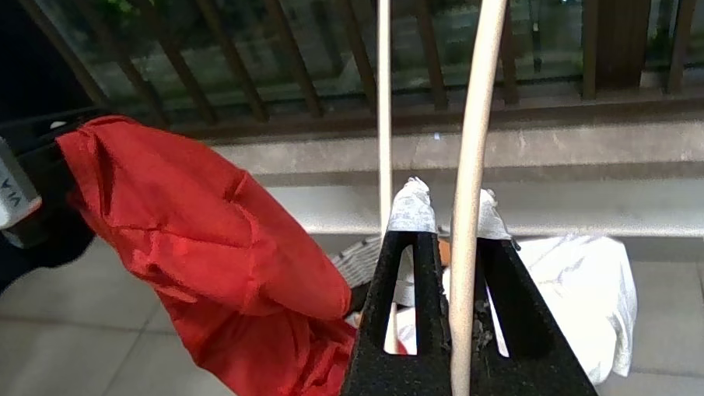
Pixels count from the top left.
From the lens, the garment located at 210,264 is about 359 millimetres away.
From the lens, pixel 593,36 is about 738 millimetres away.
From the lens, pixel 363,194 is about 1104 millimetres away.
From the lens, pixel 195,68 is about 1065 millimetres away.
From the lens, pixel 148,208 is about 341 millimetres away.
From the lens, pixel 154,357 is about 1203 millimetres away.
